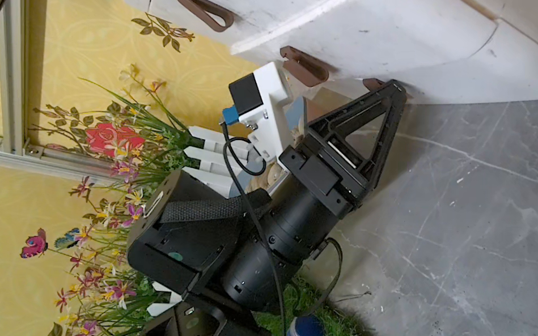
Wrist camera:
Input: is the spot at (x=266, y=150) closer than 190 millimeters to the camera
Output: No
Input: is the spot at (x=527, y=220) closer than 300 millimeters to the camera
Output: Yes
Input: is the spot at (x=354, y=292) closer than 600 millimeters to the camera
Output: Yes
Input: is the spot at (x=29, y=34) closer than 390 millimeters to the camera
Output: No
